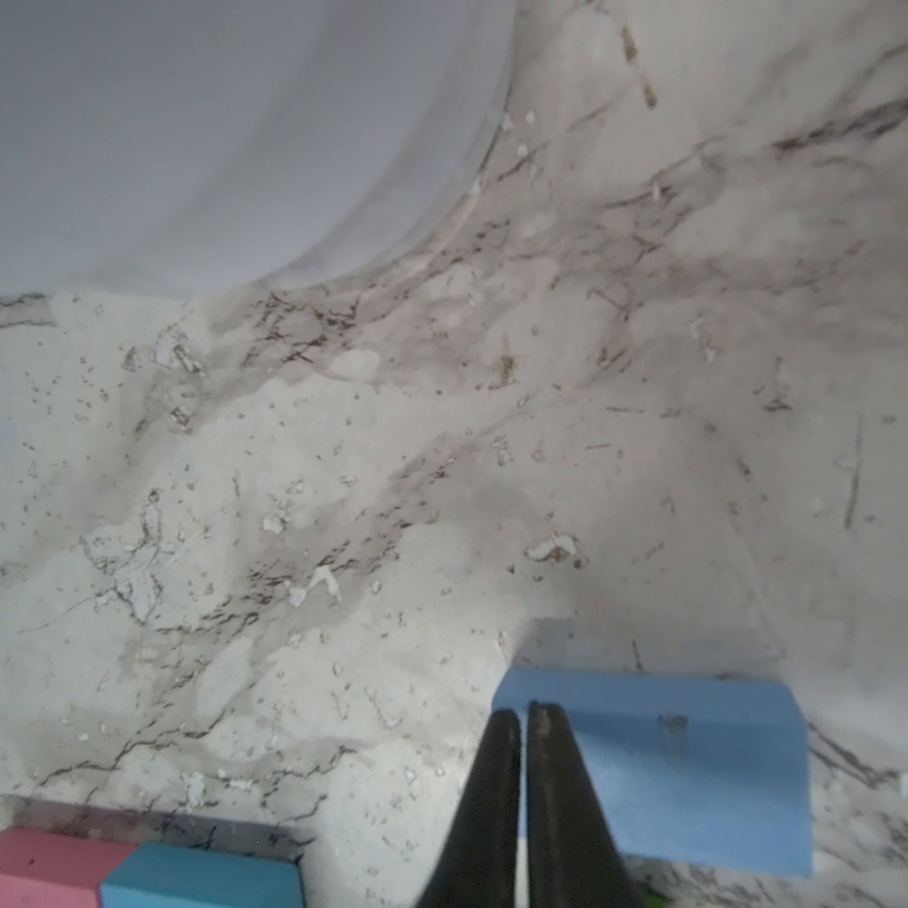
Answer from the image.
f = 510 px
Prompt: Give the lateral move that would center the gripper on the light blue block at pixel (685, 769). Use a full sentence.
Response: The lateral shift required before the jaws line up with the light blue block at pixel (685, 769) is 3.2 centimetres right.

